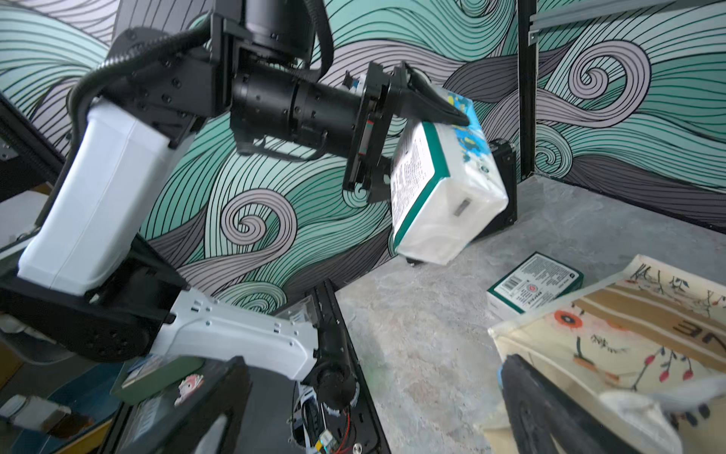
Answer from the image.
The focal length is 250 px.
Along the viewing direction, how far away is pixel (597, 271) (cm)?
About 50.5 cm.
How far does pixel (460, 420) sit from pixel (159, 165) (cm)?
About 49.5 cm.
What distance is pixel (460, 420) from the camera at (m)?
About 0.392 m.
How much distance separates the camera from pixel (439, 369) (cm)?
About 45.9 cm.
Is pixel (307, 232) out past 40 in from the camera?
No.
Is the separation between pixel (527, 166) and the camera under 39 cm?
No.
